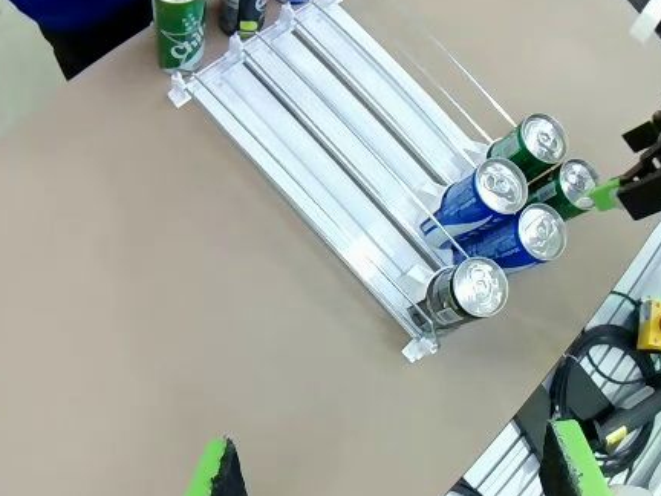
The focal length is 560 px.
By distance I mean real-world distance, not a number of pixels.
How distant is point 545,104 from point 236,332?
1.591 feet

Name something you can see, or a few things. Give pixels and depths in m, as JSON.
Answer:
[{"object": "rack", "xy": [322, 117], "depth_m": 0.591}]

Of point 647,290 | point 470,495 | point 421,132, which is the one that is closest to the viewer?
point 421,132

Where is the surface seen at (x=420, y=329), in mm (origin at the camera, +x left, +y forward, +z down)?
(-90, 549, 82)

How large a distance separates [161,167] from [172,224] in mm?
61

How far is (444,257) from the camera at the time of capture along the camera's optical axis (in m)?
0.58

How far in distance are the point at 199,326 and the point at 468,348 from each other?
281 millimetres

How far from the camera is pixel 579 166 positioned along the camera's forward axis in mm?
488

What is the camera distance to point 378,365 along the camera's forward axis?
0.55 meters

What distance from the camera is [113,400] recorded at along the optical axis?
484 millimetres

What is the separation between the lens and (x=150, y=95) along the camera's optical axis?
0.56 meters

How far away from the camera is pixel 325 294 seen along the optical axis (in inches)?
21.73

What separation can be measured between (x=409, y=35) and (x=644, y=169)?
37.0 cm

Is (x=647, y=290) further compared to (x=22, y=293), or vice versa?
(x=647, y=290)

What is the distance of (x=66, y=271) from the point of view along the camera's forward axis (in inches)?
19.75

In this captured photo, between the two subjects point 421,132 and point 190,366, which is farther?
point 421,132

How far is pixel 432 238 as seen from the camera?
22.48 inches

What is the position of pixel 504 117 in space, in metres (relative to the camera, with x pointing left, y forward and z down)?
(-0.214, 0.656, -0.165)
